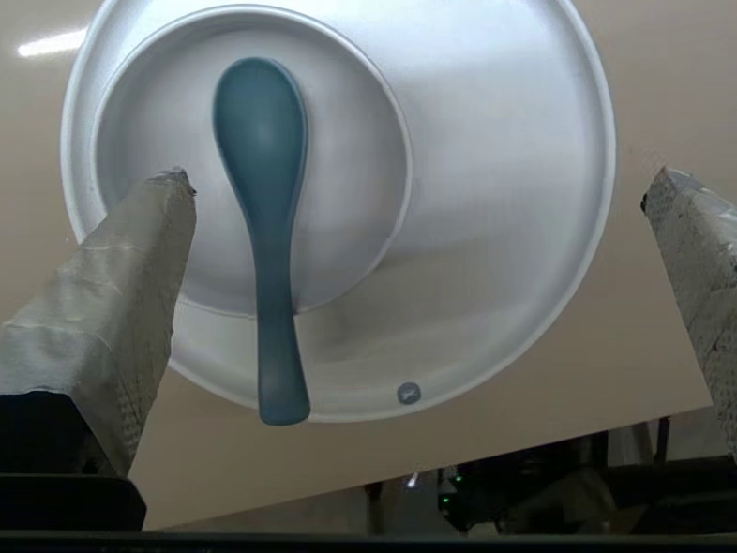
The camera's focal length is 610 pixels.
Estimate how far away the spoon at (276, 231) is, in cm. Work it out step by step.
True size ≈ 14.5 cm
Opposite edges: (249, 58), (306, 417)
Size in pixels = √((306 - 249)² + (417 - 58)²) = 363 px
Distance = focal length · true size / size in pixels = 610 · 14.5 / 363 = 24.4 cm
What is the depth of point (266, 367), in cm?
22.6
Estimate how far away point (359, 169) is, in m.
0.282
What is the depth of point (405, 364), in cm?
31.5
